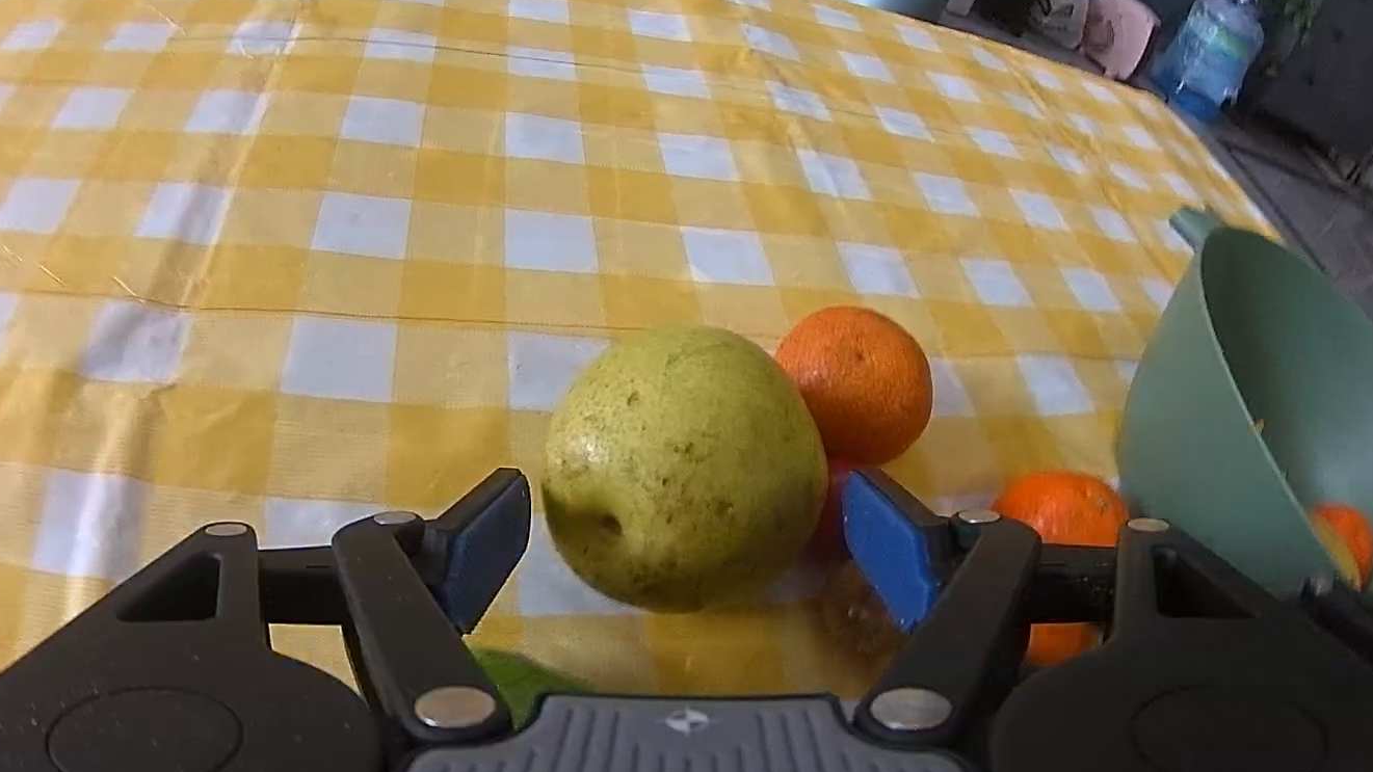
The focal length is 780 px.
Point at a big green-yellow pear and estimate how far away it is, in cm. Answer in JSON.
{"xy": [684, 464], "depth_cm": 14.4}
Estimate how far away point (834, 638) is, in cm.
18.6
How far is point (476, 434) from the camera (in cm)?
19.9
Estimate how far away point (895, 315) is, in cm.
28.1
